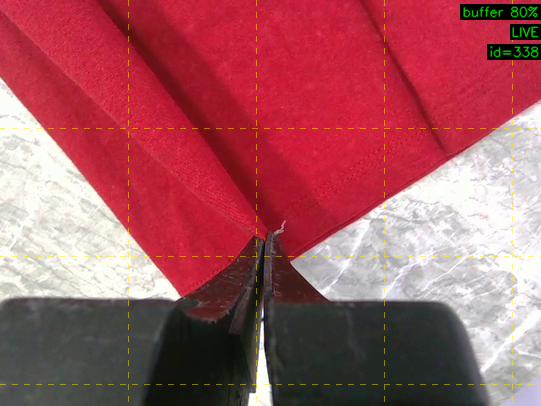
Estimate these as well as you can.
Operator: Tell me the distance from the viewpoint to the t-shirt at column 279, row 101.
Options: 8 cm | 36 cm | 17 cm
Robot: 17 cm
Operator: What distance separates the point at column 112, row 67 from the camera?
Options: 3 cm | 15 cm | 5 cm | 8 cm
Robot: 15 cm
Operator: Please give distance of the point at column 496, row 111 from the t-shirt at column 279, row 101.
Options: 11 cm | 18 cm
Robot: 11 cm
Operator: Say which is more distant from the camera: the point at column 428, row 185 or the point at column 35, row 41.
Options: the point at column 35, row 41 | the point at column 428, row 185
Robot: the point at column 428, row 185
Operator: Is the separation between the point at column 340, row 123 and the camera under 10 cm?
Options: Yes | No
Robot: No
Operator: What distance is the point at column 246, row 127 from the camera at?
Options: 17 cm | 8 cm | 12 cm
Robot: 17 cm
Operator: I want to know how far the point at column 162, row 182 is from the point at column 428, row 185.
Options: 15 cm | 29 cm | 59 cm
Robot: 15 cm
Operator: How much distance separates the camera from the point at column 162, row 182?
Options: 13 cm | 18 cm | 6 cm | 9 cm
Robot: 18 cm
